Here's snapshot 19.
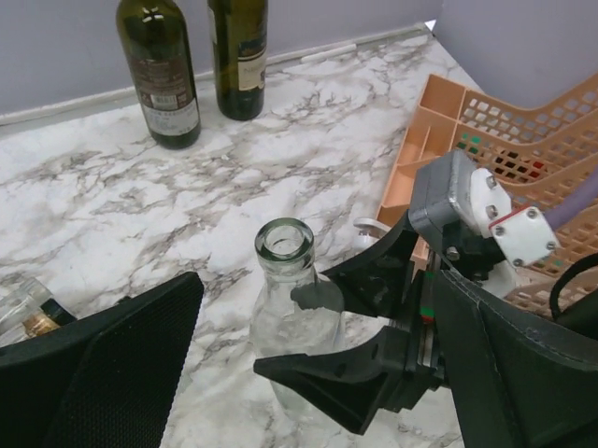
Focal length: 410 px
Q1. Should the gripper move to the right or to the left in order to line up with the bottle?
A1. left

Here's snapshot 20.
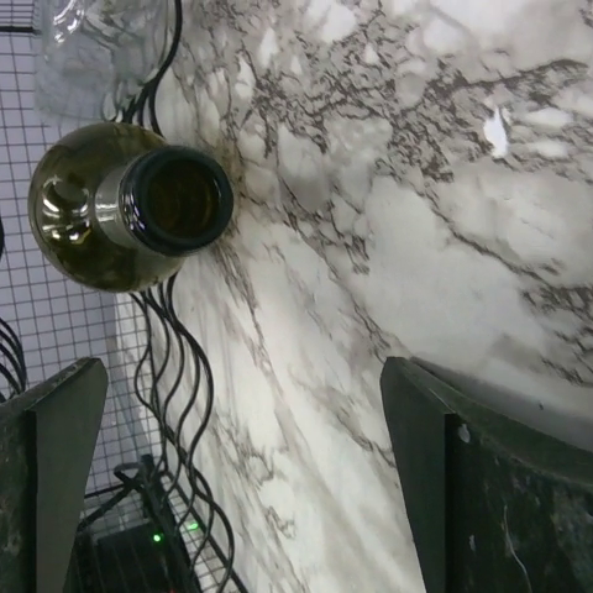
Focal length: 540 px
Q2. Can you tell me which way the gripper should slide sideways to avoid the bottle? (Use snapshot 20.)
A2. right

